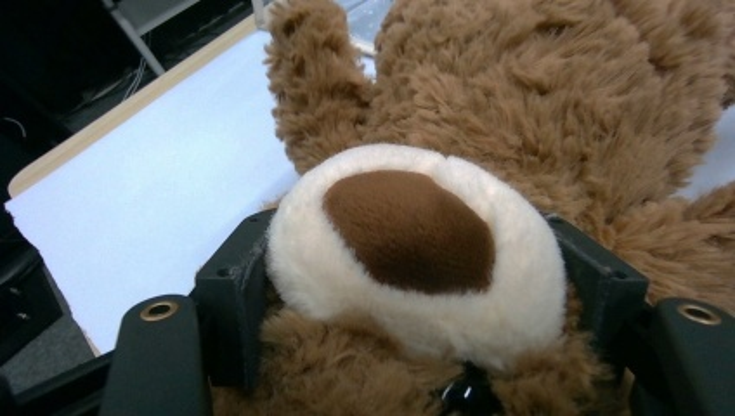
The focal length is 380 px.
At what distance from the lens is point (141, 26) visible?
5.300 feet

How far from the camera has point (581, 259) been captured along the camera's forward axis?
77mm

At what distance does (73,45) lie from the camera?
153.2 centimetres

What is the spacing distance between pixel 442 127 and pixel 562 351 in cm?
7.3

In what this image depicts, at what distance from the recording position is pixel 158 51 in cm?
186.9

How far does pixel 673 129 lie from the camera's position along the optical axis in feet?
0.383

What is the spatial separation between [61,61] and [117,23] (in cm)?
27.0

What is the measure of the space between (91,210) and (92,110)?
5.622ft

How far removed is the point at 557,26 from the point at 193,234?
24.1 centimetres

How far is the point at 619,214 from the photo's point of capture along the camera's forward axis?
10.7cm

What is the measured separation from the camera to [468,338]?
0.228 feet

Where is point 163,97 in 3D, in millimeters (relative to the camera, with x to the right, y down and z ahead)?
(-211, -114, 387)

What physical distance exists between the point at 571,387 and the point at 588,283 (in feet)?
0.066

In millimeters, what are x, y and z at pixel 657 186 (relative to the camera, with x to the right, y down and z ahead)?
(86, -7, 111)

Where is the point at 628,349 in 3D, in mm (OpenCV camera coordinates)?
(49, 26, 70)

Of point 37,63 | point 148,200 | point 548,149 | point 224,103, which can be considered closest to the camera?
point 548,149

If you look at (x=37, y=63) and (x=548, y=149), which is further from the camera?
(x=37, y=63)

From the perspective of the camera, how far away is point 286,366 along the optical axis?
0.072 m

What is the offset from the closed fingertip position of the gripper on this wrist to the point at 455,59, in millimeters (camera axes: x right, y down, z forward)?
(20, -57, 12)

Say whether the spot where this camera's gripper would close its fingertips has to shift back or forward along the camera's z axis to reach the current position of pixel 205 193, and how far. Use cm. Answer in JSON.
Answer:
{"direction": "forward", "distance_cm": 16.9}

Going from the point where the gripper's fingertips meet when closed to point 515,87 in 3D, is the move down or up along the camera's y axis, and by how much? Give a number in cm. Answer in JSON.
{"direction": "up", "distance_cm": 4.5}

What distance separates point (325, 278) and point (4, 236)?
168.5 cm

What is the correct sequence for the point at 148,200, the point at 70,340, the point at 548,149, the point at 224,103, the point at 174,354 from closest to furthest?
the point at 174,354 < the point at 548,149 < the point at 148,200 < the point at 224,103 < the point at 70,340

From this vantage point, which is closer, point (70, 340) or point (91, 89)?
point (70, 340)

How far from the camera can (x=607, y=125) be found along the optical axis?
10.9 cm

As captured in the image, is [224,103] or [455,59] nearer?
[455,59]

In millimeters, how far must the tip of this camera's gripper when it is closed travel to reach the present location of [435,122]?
38
